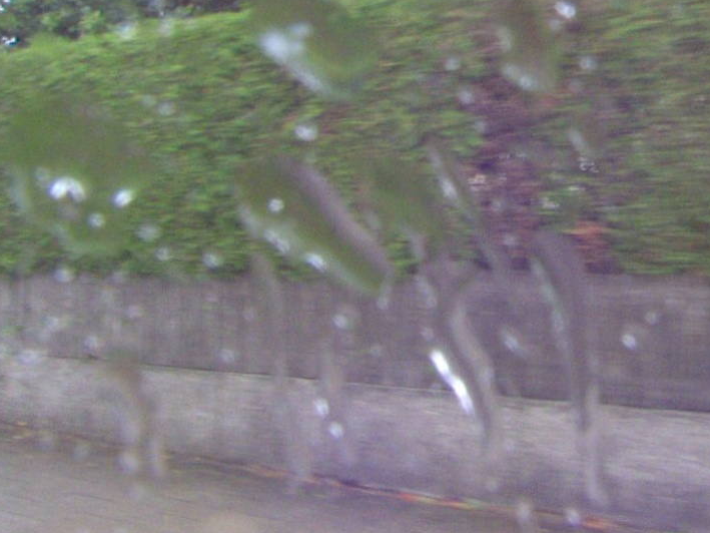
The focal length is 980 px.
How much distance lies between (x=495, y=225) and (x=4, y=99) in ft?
13.0

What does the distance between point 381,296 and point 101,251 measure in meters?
2.29

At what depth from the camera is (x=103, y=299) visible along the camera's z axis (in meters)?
6.79

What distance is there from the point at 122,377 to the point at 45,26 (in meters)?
7.17

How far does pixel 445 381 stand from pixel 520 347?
1.60 feet

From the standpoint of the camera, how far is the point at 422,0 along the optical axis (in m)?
5.06

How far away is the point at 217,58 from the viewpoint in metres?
5.89

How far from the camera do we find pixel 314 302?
18.1 ft

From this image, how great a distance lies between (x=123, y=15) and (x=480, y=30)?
8536mm

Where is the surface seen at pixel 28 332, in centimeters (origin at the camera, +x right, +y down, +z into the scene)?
(-222, 43, 734)

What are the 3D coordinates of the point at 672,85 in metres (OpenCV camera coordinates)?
(1.36, -0.74, 4.04)

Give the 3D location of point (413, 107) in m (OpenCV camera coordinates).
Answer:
(0.30, -0.76, 4.88)

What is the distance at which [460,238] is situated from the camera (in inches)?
186

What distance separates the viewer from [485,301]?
187 inches

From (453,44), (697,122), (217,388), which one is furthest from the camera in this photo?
(217,388)

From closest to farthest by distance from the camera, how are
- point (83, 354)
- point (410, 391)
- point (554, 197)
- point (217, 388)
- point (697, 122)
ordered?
point (697, 122) < point (554, 197) < point (410, 391) < point (217, 388) < point (83, 354)

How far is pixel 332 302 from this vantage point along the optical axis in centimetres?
548

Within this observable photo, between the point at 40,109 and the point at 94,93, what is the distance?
56 centimetres

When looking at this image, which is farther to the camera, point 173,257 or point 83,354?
point 83,354

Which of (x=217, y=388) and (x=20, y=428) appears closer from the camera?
(x=217, y=388)

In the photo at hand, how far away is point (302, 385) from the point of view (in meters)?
5.53

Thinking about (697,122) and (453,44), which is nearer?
(697,122)

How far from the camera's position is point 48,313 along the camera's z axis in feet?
23.6
